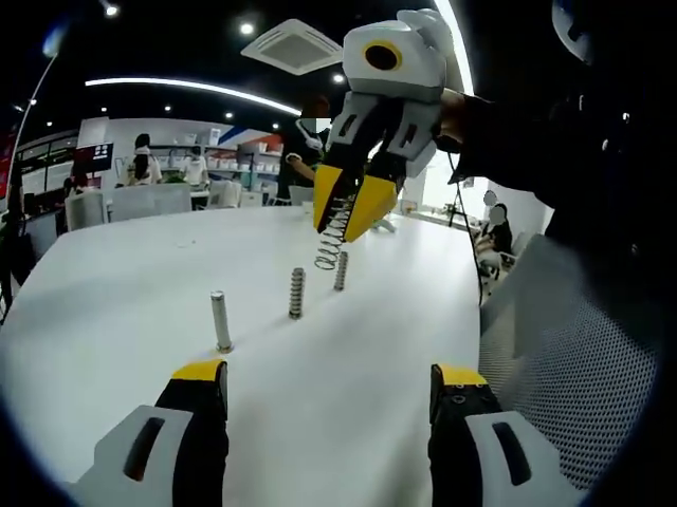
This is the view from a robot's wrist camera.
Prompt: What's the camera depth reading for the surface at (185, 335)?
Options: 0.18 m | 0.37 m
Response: 0.18 m

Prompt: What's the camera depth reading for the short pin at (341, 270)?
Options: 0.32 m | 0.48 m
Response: 0.32 m

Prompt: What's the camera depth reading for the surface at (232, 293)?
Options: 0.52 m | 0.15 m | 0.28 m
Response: 0.28 m

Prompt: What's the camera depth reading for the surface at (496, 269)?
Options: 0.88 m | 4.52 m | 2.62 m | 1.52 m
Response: 2.62 m

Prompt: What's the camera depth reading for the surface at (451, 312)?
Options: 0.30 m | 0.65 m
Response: 0.30 m

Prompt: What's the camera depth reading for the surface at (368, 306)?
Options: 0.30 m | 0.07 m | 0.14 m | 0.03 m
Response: 0.30 m

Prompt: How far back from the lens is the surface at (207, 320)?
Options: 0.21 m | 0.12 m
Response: 0.21 m

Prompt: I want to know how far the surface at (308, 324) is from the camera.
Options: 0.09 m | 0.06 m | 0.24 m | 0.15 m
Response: 0.24 m

